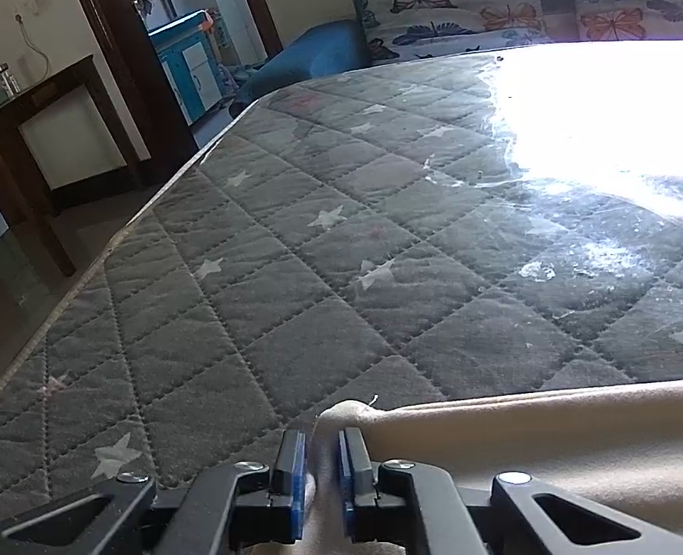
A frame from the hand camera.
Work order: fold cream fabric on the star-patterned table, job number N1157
Does the cream garment at (636, 439) lie beyond 300 mm of the camera?
Answer: No
Estimate depth: the quilted grey table cover at (316, 241).
Answer: Maybe 296 mm.
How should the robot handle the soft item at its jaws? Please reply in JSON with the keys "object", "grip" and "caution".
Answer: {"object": "cream fabric", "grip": "pinch the edge gently but firmly between both jaws", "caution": "move slowly so the cloth does not slip or bunch up"}
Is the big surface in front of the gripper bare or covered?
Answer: It is covered with a quilted, star-patterned layer.
Is point (215, 45) nearer to the camera than point (474, 327), or the other way round?
Answer: That would be point (474, 327).
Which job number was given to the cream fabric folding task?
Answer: The job number is N1157.
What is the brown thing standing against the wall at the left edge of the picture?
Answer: It is a dark brown wooden table.
